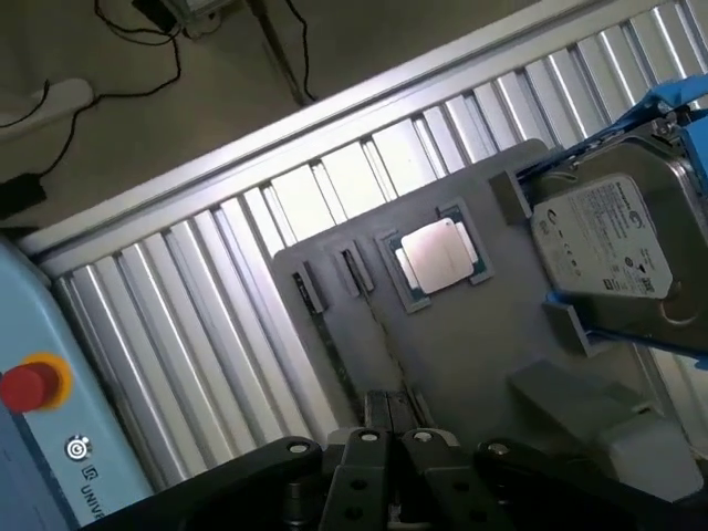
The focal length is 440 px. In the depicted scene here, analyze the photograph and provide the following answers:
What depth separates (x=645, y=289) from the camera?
0.20 m

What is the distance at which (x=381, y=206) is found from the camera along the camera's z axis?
30.5cm

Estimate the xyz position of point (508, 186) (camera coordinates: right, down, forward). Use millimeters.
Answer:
(97, -52, 270)

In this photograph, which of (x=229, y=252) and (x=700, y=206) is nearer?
(x=700, y=206)

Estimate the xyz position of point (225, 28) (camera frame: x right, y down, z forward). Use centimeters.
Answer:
(-35.7, -67.6, 120.2)

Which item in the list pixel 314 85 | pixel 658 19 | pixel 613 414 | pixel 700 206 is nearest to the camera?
pixel 700 206

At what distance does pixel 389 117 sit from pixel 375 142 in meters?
0.02

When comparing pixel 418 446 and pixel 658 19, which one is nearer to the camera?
pixel 418 446

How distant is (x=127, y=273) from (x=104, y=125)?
44.09 inches

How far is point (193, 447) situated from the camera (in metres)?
0.32

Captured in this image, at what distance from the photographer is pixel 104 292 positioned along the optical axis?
320 millimetres

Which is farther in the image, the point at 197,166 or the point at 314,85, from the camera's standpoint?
the point at 314,85

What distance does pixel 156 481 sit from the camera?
319 mm

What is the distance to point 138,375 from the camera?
31.9 cm

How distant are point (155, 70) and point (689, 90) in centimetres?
135.8

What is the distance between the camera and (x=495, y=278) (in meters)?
0.30

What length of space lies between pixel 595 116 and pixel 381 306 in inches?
8.11

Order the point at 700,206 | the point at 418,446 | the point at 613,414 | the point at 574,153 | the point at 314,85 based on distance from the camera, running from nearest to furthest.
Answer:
the point at 418,446 → the point at 700,206 → the point at 613,414 → the point at 574,153 → the point at 314,85

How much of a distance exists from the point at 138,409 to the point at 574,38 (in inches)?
16.34

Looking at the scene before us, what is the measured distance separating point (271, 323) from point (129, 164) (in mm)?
1110

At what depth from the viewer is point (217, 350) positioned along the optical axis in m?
0.32

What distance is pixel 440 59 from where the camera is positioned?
0.31 m

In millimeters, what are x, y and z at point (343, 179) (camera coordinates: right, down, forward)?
(-7, -65, 313)
